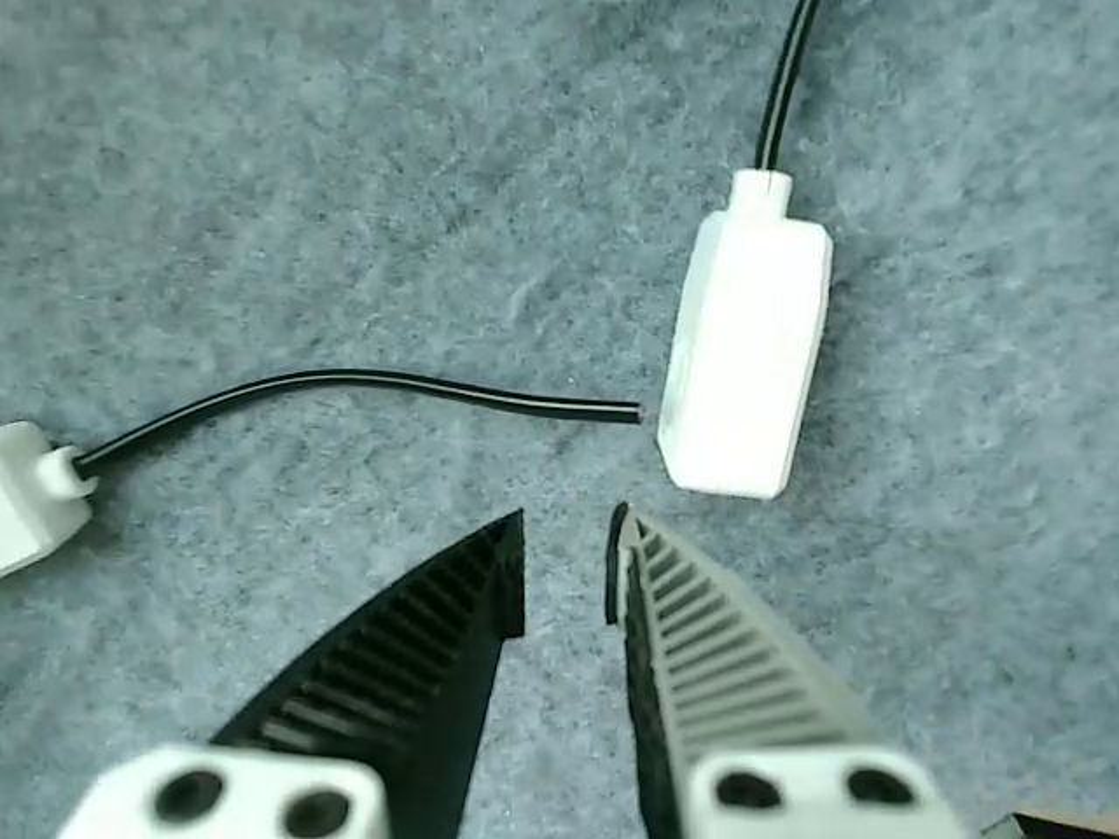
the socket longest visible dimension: 55 millimeters
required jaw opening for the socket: 25 millimeters
